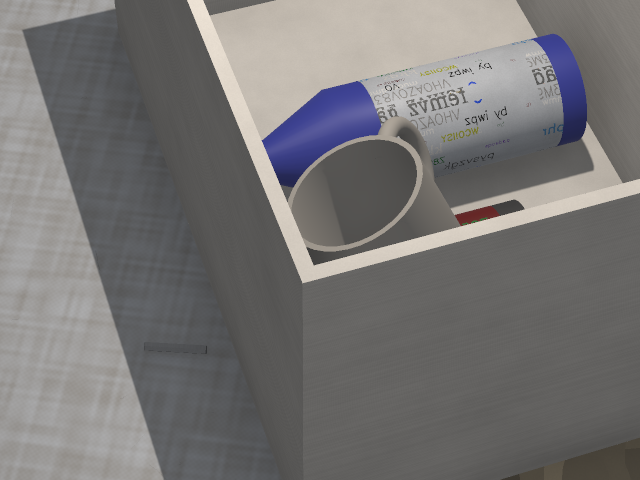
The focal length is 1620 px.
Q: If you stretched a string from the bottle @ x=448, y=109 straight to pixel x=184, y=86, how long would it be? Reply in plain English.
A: I get 0.170 m.
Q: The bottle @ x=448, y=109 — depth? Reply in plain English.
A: Its depth is about 0.918 m.
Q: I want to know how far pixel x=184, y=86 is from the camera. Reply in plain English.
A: Approximately 0.824 m.
